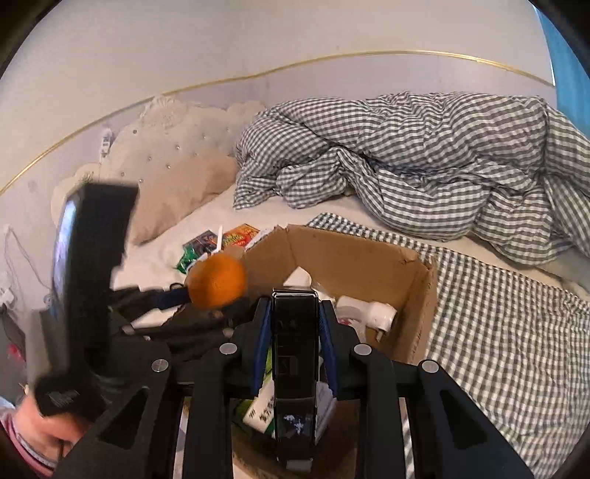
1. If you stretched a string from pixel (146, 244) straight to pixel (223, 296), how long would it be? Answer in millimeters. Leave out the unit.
712
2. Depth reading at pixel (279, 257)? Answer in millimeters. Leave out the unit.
367
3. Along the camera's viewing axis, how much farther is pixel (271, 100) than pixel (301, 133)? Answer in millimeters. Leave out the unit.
797
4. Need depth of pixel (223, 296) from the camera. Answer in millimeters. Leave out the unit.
172
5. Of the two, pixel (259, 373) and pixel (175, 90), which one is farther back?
pixel (175, 90)
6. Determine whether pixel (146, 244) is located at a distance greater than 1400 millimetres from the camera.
No
